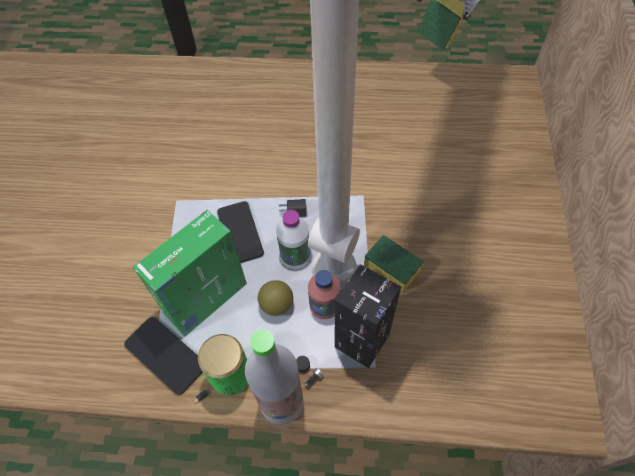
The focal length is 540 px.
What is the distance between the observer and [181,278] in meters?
0.86

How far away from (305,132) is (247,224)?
0.919 ft

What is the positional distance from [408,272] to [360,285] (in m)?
0.22

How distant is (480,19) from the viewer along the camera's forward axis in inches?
93.01

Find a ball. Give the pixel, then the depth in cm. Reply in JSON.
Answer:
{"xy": [275, 297], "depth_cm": 96.2}

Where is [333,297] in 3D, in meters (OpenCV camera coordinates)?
(0.028, 0.103, 0.938)

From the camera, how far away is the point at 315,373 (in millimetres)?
937

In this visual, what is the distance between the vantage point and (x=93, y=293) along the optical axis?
1046mm

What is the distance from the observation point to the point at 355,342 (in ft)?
2.92

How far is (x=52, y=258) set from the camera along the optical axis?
108.9 cm

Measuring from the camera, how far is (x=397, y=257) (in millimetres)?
1025

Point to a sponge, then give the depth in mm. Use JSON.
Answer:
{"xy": [441, 19], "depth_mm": 1038}

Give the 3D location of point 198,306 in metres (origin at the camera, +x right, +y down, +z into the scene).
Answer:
(-0.214, 0.124, 0.960)

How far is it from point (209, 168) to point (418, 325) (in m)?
0.57

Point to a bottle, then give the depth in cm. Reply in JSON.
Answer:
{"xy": [273, 378], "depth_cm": 73.1}

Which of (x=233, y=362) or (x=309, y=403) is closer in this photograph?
(x=233, y=362)

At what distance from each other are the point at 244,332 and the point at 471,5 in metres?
0.72

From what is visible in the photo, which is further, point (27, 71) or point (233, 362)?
point (27, 71)

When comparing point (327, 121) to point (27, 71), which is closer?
point (327, 121)

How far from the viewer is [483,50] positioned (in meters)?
2.26
